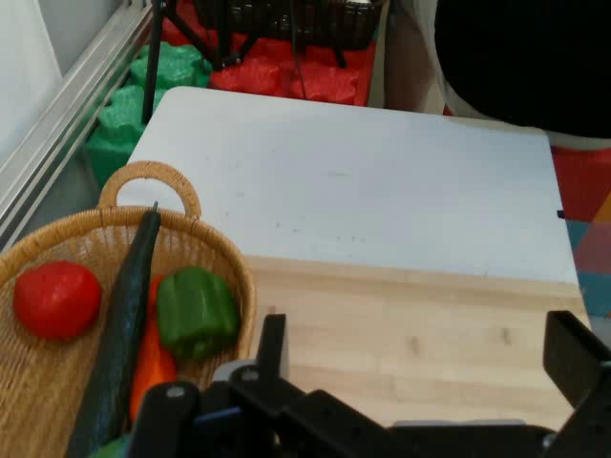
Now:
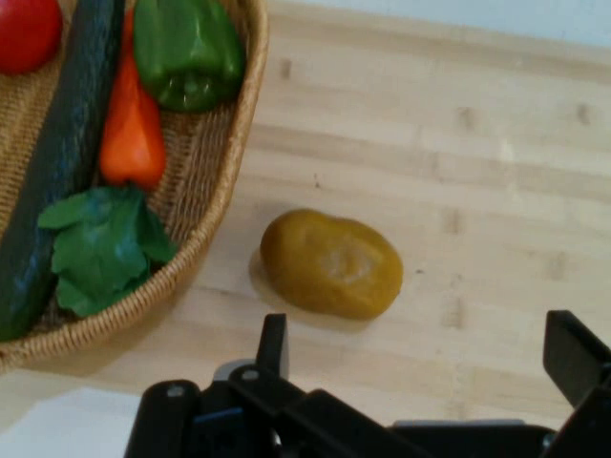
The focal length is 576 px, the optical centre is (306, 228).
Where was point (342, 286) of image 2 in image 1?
out of view
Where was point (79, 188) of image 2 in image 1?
[114, 435]
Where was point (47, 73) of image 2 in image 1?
[88, 336]
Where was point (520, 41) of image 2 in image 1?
[451, 278]
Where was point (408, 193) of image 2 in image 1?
[372, 414]
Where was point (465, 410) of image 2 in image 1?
out of view
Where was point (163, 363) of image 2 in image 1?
out of view
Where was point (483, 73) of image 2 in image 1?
[424, 307]
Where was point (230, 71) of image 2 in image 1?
[229, 330]
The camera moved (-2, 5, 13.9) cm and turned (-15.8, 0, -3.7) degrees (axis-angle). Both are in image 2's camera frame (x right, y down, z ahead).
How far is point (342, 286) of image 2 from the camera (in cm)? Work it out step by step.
Match in image 1: out of view, so can't triangulate
Estimated depth ~ 34.9 cm
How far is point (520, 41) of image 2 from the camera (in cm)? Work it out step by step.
Match in image 1: (451, 278)
Lens distortion: small
With the camera's turn undone = (451, 278) rotated by (15.8, 0, 3.7) degrees = (454, 127)
Disparity in y = 127 - 41 = 86 px
Pixels from centre = 127 - 228 = -101 px
Depth = (focal length * move down - pixels from centre * move ahead) / disparity = (576 * 5 - (-101) * 13.9) / 86 = (2880 - (-1403.9)) / 86 = 4283.9 / 86 = 49.8 cm
